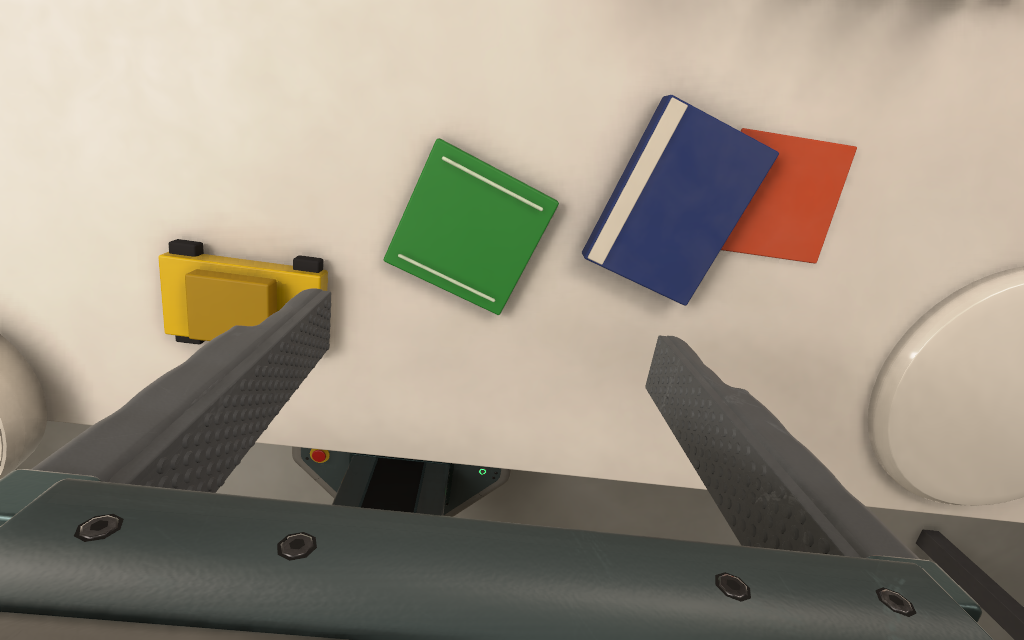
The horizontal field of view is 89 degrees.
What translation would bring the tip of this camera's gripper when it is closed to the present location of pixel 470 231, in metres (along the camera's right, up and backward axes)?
(-0.027, 0.082, -0.221)

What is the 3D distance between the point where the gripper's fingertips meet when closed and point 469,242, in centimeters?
23.7

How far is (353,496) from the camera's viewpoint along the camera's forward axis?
112.3cm

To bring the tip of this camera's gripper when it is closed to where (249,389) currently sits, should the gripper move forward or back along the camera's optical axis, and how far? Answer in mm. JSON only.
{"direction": "back", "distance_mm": 75}

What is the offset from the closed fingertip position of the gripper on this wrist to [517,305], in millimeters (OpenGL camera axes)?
(12, 22, -260)

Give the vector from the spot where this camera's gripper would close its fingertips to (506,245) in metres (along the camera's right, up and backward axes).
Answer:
(0.002, 0.071, -0.226)

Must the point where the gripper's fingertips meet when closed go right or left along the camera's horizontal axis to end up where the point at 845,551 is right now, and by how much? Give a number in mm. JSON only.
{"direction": "right", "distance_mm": 71}

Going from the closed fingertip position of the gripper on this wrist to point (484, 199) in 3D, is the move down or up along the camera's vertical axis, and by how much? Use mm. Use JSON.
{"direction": "up", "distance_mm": 106}

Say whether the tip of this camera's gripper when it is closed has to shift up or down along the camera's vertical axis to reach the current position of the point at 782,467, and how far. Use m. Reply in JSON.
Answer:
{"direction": "down", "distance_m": 0.027}

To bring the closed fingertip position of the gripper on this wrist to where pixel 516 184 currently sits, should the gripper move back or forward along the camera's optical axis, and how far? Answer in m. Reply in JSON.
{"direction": "forward", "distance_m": 0.209}

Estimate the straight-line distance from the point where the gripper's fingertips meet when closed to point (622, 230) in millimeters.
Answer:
252

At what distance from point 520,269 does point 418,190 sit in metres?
0.10

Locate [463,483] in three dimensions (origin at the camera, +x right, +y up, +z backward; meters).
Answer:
(-0.123, -0.415, -1.319)

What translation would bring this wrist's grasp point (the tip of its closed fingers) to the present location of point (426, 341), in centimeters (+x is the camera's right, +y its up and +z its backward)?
(-7.2, -1.1, -26.9)

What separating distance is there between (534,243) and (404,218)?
4.28 inches

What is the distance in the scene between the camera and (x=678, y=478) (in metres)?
0.54

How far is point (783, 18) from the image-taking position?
39.7cm

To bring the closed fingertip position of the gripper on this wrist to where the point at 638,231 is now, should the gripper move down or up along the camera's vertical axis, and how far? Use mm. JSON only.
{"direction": "up", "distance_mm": 81}

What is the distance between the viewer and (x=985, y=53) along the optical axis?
0.41m

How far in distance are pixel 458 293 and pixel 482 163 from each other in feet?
0.36
